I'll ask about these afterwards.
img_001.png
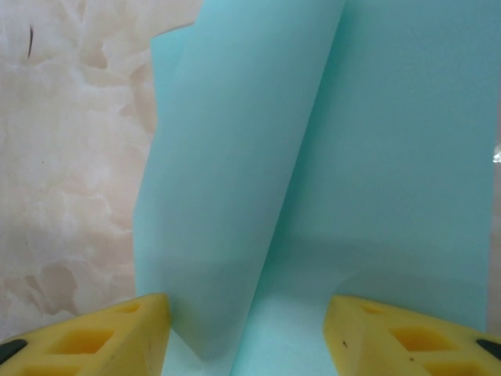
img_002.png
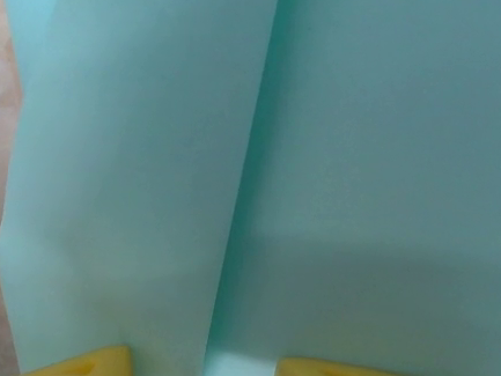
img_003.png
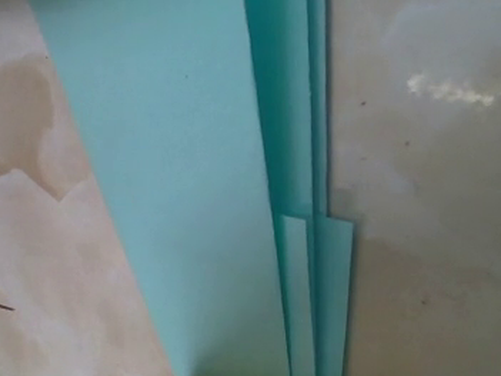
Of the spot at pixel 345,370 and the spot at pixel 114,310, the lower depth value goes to the spot at pixel 345,370.
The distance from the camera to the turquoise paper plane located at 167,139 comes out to 3 in.
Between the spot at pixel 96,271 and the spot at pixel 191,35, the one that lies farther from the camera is the spot at pixel 96,271.
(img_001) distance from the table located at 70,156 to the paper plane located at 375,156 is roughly 5 in
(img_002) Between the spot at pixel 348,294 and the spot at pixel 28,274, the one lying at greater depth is the spot at pixel 28,274.
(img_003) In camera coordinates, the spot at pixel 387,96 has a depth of 3 in.
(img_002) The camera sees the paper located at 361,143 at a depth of 3 in.
